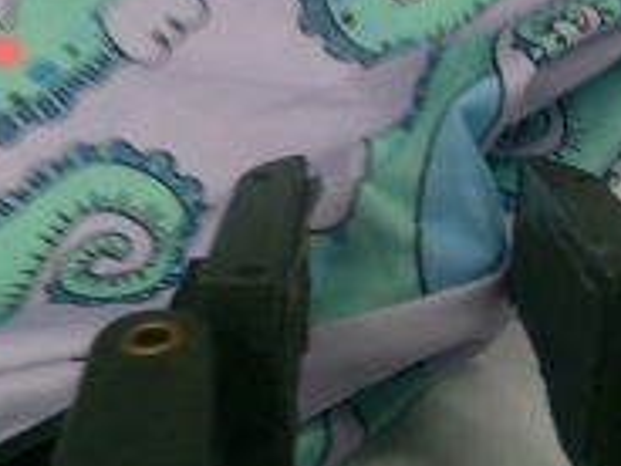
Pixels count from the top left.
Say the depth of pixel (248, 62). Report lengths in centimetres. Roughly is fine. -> About 15 centimetres from the camera.
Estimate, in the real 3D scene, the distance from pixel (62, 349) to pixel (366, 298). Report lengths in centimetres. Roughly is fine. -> About 4 centimetres.
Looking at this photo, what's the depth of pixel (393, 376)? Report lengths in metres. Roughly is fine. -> 0.11 metres.
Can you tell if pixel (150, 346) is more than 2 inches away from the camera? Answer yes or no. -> Yes
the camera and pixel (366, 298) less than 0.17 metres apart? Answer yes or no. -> Yes
